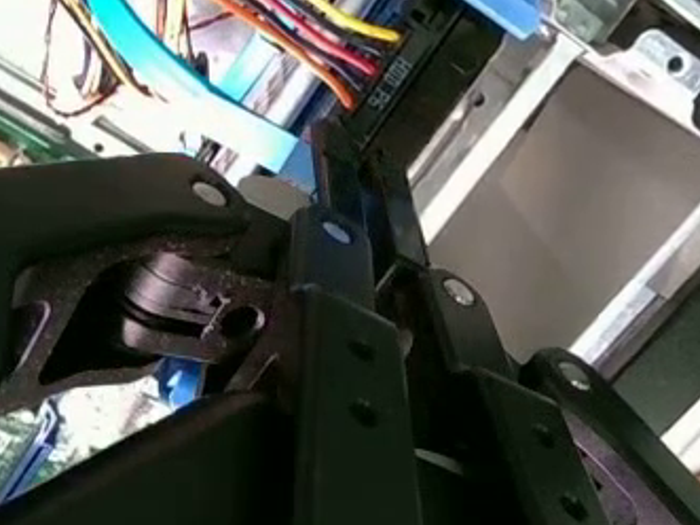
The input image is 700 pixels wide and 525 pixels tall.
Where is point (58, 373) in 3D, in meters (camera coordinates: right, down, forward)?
(-0.038, 0.014, 0.106)

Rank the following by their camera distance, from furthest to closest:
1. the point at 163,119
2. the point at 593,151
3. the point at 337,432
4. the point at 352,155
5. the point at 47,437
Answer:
the point at 47,437
the point at 163,119
the point at 593,151
the point at 352,155
the point at 337,432

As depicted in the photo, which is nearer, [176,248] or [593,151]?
[176,248]

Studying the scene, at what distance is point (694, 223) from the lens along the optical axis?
0.173m

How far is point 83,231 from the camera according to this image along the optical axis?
0.091 meters

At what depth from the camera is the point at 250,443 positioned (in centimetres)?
8.5

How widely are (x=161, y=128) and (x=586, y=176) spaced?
0.156 meters

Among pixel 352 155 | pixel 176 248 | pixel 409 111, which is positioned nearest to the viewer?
pixel 176 248

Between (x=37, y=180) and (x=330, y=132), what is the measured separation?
70 mm

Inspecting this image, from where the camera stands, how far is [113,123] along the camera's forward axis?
312mm

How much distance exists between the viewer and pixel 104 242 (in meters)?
0.093

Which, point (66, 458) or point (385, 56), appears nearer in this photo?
point (385, 56)

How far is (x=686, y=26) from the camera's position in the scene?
6.45 inches

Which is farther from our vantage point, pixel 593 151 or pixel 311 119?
pixel 593 151

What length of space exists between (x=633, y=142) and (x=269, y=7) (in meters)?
0.122

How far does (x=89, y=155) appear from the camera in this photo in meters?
0.315

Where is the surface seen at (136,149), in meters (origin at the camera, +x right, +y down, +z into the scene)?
(-0.083, -0.044, 0.317)

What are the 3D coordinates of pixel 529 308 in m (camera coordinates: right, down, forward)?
(0.051, 0.013, 0.243)

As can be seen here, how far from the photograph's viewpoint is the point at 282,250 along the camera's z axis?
0.118 meters

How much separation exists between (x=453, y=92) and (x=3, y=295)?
4.52 inches

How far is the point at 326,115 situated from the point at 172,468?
0.111 meters

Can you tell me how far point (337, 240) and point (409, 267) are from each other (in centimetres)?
1.7

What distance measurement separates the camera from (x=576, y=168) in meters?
0.261
